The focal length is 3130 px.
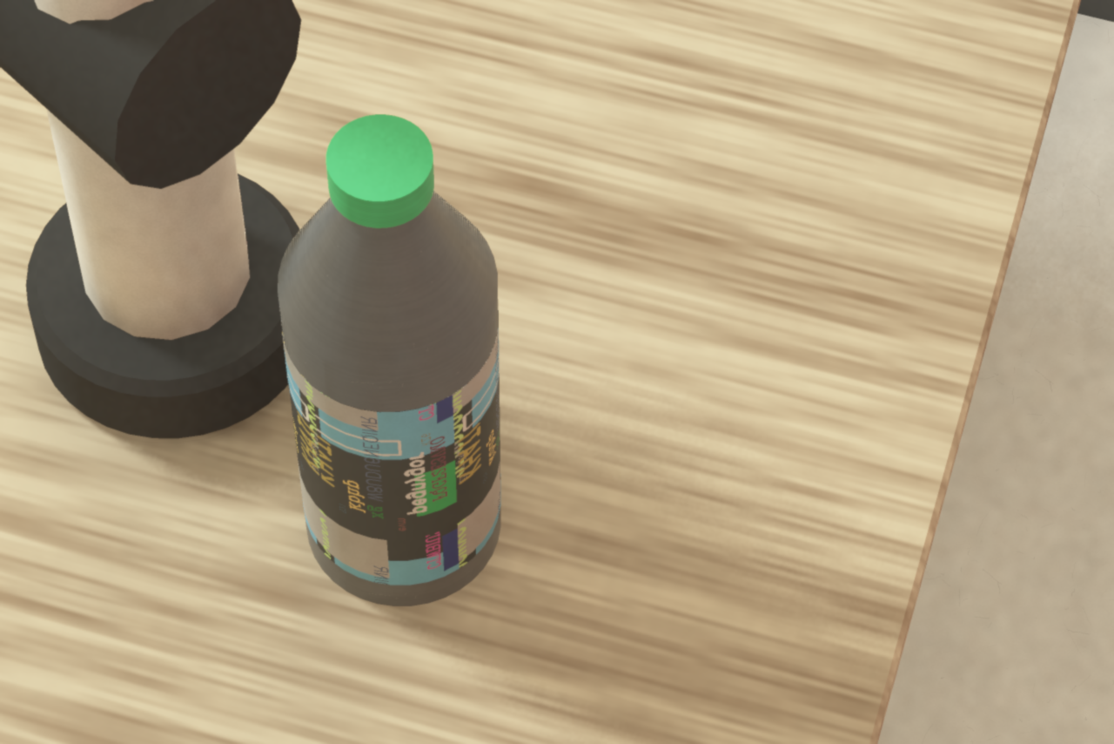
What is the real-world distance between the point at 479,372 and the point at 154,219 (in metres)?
0.125

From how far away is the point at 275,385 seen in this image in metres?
1.064

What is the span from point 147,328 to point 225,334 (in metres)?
0.026

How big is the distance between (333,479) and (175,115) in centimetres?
12.7

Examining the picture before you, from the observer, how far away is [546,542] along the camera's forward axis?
1.046 meters

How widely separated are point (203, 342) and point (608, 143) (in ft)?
0.585

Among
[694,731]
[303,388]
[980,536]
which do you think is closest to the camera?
[303,388]

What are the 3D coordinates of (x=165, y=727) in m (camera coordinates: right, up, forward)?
(-0.126, -0.114, 1.009)

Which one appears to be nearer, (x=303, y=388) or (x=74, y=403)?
(x=303, y=388)

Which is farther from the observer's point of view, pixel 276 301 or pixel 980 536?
pixel 980 536

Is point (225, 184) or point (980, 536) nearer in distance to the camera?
point (225, 184)

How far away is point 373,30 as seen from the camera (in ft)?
3.803

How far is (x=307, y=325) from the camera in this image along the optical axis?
0.912 m

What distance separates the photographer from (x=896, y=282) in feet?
3.615

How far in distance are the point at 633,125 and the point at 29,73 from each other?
0.280 meters

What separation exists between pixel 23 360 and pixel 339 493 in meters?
0.161

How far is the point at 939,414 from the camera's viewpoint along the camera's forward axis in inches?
42.26

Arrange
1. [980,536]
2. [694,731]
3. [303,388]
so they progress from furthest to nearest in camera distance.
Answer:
[980,536] → [694,731] → [303,388]

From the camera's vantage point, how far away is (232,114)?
0.947 m

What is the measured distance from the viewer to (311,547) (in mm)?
1042

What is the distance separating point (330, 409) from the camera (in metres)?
0.936

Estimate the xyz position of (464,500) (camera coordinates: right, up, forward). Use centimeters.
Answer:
(-2.9, -4.1, 98.9)

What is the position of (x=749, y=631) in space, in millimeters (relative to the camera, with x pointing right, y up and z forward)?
(63, -85, 1029)
